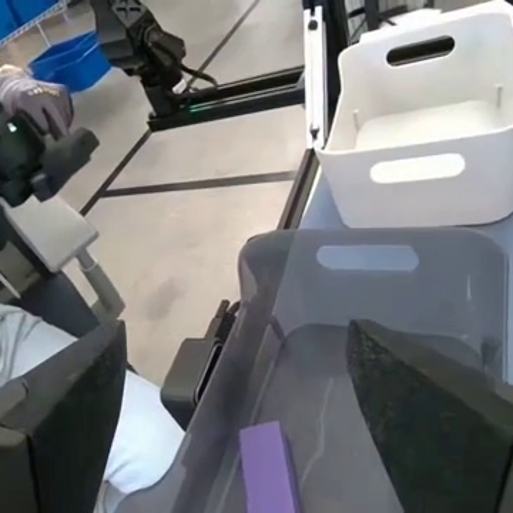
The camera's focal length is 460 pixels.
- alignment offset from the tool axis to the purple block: right by 3 cm / down by 14 cm
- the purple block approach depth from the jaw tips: 10 cm
